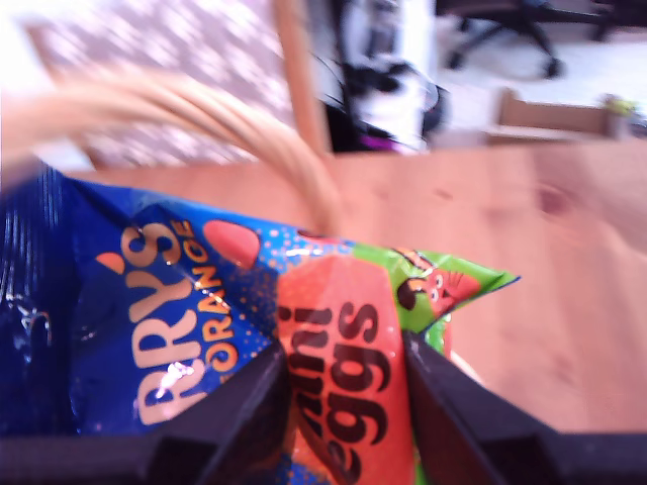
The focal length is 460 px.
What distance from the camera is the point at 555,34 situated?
2129mm

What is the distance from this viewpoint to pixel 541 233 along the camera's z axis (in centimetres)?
38.7

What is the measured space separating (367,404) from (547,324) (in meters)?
0.27

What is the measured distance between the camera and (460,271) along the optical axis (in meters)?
0.12

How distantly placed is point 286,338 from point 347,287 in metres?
0.02

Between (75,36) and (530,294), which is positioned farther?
(75,36)

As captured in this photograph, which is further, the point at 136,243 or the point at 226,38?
the point at 226,38

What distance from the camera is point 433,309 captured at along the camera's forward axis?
11.5cm

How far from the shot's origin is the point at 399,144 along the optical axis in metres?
1.13

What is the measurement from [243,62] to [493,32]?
2.09 meters

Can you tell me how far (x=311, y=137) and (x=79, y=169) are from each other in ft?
1.09

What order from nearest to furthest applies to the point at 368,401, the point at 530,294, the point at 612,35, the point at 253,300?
1. the point at 368,401
2. the point at 253,300
3. the point at 530,294
4. the point at 612,35

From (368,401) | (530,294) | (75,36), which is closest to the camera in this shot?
(368,401)

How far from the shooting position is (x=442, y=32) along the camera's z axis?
2.41m

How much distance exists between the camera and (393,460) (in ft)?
0.34

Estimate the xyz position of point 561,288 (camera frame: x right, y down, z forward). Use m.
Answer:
(0.174, 0.030, 0.346)

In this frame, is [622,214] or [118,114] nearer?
[118,114]

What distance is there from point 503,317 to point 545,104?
4.932ft

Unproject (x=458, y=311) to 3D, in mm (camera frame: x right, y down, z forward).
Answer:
(98, 49, 349)

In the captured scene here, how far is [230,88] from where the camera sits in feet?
1.66

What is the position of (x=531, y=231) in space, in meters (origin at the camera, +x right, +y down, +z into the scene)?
(0.170, -0.014, 0.390)

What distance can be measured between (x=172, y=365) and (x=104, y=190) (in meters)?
0.06

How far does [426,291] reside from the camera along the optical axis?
114 mm
